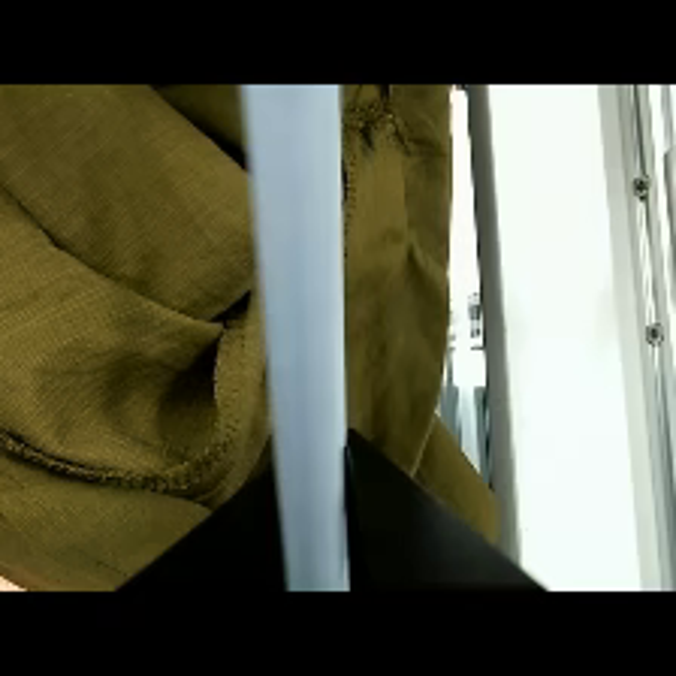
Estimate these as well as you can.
Q: How far off is pixel (668, 242) from pixel (89, 478)?
A: 15.2 centimetres B: 28.3 centimetres
A: B: 28.3 centimetres
Q: Distance to pixel (668, 242) exceeds distance to pixel (70, 297) by how much?
A: 28.4 centimetres B: 49.9 centimetres C: 16.2 centimetres D: 9.2 centimetres
A: C: 16.2 centimetres
Q: How much is the distance from pixel (641, 384) to pixel (523, 559)?
A: 19.5 centimetres B: 9.8 centimetres
A: B: 9.8 centimetres
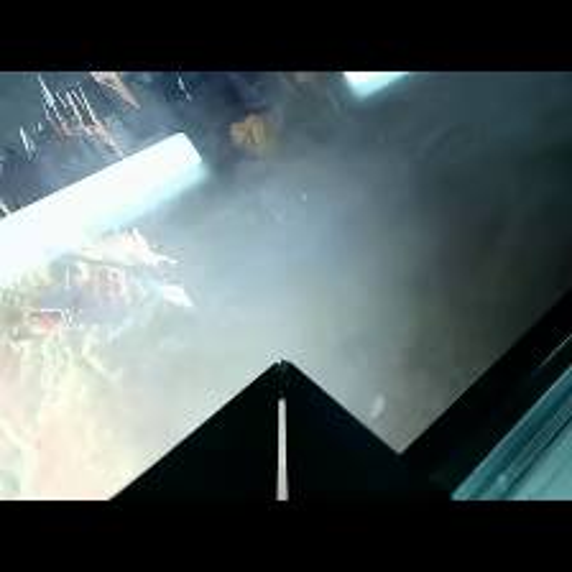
Q: How far off is pixel (478, 185) from pixel (141, 432)?
A: 15.5 centimetres B: 44.6 centimetres C: 26.3 centimetres
A: B: 44.6 centimetres
Q: Distance to pixel (478, 185) exceeds distance to pixel (141, 432) by how much?
A: 29.1 centimetres B: 18.4 centimetres
A: B: 18.4 centimetres
Q: How much is the distance from pixel (466, 409) to pixel (397, 128)?
A: 30.1 centimetres B: 60.5 centimetres
A: A: 30.1 centimetres
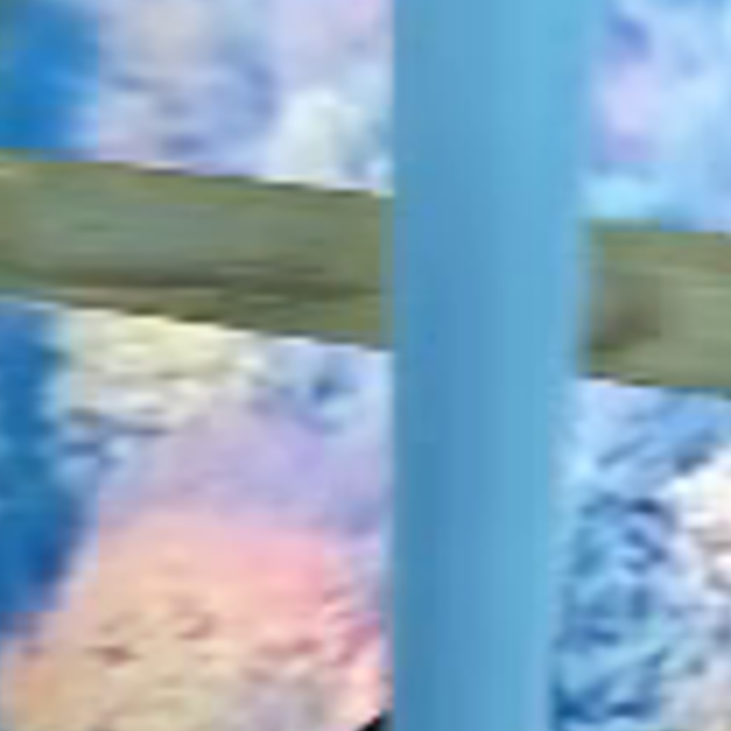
Q: How far off is pixel (713, 650) from pixel (572, 657) in cm?
A: 1.8 centimetres
Q: How much is the distance from pixel (622, 123) to pixel (713, 151) in cm?
A: 1.2 centimetres
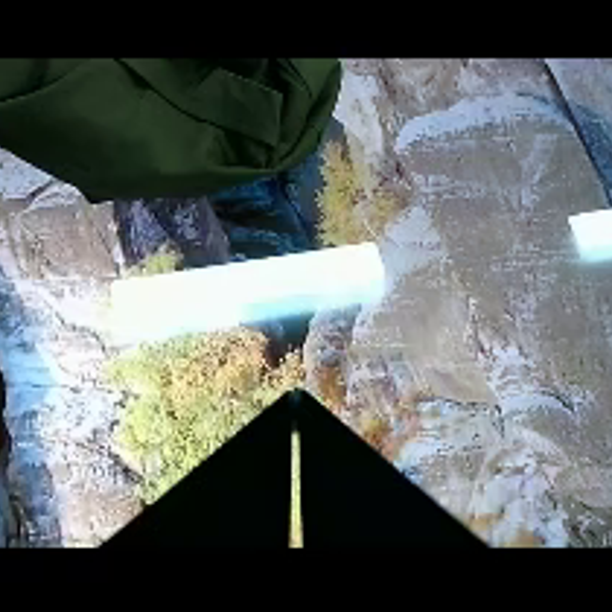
Q: How far off is pixel (397, 190) from pixel (517, 368)?
A: 18.7 centimetres B: 8.6 centimetres
A: A: 18.7 centimetres
Q: How much is the distance from pixel (543, 482) to pixel (520, 182)?
A: 47.7 centimetres B: 81.3 centimetres C: 138.5 centimetres D: 28.0 centimetres
A: D: 28.0 centimetres
